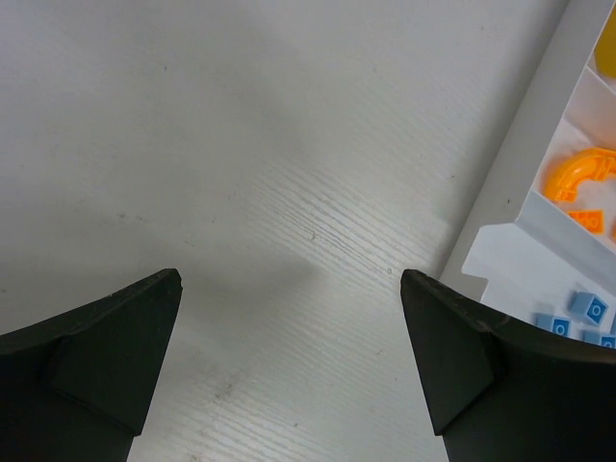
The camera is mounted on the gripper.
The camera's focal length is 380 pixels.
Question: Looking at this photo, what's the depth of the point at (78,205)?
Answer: It's about 16 cm away.

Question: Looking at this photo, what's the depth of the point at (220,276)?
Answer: It's about 18 cm away.

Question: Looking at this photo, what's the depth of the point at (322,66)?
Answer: It's about 20 cm away.

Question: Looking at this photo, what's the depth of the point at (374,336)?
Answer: It's about 21 cm away.

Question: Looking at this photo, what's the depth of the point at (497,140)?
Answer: It's about 23 cm away.

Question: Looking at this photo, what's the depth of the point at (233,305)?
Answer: It's about 18 cm away.

